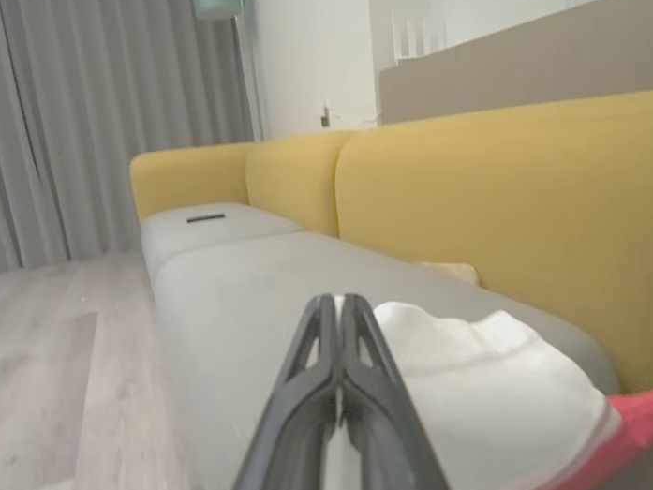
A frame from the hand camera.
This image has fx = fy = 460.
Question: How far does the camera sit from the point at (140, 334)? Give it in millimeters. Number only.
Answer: 1757

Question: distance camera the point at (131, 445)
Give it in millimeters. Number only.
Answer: 1062

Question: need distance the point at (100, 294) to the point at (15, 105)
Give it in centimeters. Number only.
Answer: 162.2

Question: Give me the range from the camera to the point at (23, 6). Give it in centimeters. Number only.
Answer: 296.0

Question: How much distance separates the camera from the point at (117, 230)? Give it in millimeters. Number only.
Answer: 3394

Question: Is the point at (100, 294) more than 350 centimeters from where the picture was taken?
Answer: no

